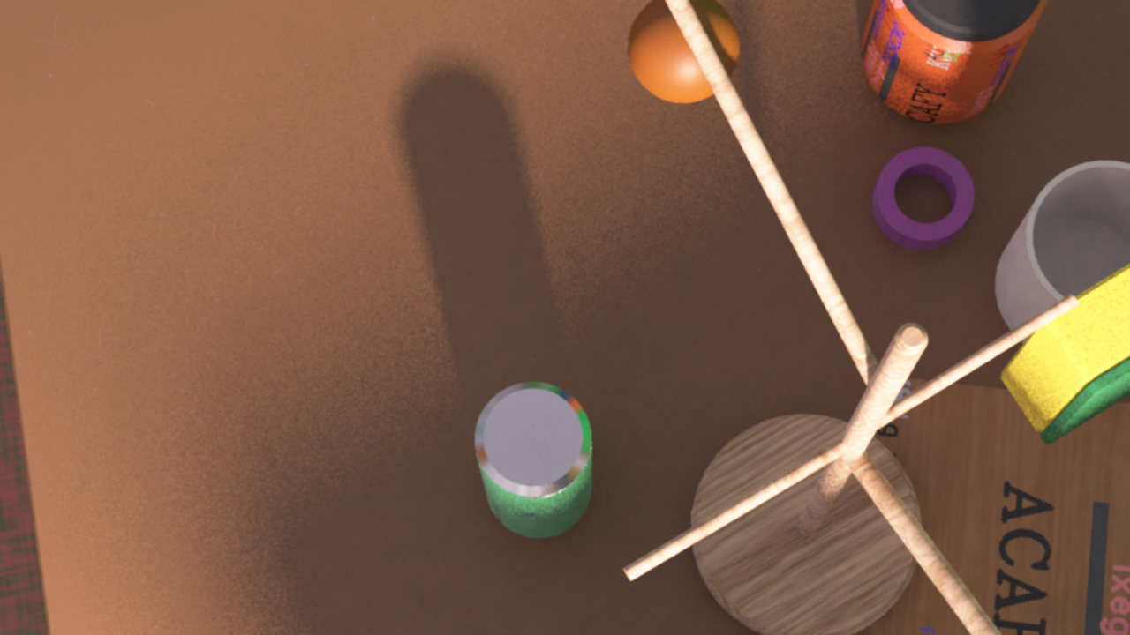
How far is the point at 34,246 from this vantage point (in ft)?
4.118

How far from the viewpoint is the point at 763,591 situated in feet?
3.911

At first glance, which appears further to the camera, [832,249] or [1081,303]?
[832,249]

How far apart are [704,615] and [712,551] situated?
0.111 ft

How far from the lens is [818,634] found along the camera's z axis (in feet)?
3.894

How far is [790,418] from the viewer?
1.214 metres

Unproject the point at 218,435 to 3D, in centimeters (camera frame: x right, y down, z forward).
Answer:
(-17.6, 6.0, 123.0)

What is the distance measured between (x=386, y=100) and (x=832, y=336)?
0.867 ft

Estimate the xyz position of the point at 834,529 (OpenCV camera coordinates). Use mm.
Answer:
(134, 105, 1199)

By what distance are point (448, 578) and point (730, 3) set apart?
0.339 meters

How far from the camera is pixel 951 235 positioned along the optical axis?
1236 millimetres

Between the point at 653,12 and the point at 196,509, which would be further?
the point at 196,509

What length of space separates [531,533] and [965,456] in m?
0.223

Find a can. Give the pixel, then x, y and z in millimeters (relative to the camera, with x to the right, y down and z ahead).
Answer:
(535,459), at (-13, 64, 1090)

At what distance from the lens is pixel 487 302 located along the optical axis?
4.086 ft

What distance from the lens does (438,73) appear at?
1275 mm

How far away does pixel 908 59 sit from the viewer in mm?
1191

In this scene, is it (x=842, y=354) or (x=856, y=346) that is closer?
(x=856, y=346)
